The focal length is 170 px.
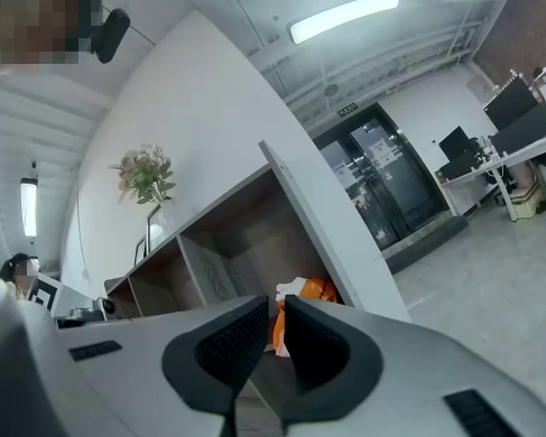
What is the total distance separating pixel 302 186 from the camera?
0.385m

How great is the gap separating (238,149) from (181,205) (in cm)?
27.4

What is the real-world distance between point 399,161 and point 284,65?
253.0 cm

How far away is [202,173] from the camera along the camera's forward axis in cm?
50.5

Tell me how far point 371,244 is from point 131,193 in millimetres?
662

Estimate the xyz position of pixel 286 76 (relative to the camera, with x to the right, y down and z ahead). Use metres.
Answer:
(0.147, -1.692, 1.648)

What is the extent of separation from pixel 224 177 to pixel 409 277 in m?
2.770

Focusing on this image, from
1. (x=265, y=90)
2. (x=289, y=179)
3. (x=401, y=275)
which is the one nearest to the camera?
(x=289, y=179)

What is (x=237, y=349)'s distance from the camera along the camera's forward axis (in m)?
0.079

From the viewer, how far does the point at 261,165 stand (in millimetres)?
428

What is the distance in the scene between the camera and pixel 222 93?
49.5 cm

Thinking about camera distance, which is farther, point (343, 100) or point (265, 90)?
point (343, 100)

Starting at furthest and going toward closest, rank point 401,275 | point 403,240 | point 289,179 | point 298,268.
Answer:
point 403,240
point 401,275
point 298,268
point 289,179

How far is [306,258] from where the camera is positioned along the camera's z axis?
1.244 ft

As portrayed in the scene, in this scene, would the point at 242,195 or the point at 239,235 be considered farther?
the point at 239,235

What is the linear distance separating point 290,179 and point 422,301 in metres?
2.320

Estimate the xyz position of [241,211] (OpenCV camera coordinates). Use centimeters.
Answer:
(-7.6, -1.7, 40.5)

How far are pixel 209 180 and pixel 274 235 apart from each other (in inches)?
10.45

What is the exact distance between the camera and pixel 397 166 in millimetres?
2559

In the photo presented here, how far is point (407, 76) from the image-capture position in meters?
2.068

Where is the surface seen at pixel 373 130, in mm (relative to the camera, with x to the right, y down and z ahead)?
(1920, -1674, 2693)

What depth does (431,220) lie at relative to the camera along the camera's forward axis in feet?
7.622

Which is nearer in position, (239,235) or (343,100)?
(239,235)
